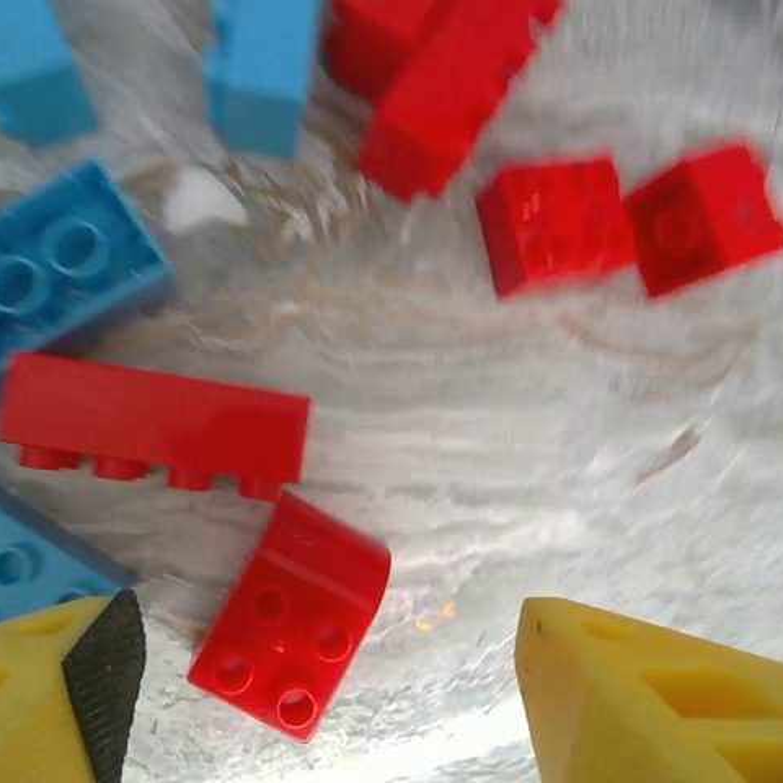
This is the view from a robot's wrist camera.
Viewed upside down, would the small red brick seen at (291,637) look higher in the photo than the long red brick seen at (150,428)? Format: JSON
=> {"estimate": "yes"}
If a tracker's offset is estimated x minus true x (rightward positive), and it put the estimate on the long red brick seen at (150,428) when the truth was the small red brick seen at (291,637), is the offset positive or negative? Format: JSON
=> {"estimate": "negative"}
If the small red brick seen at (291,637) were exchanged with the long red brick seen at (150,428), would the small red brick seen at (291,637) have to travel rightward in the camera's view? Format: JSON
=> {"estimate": "no"}
